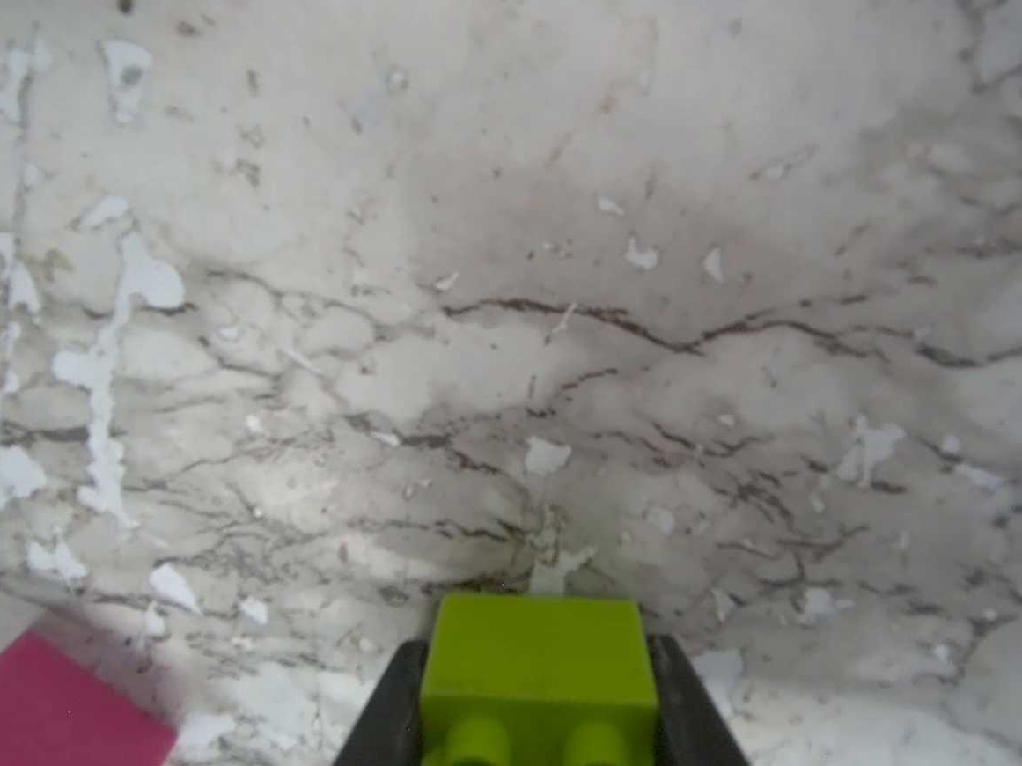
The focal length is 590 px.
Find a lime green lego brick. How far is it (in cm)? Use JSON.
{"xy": [537, 676], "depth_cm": 7.6}
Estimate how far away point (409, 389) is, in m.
0.088
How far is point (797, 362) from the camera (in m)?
0.085
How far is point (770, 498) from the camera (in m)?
0.091
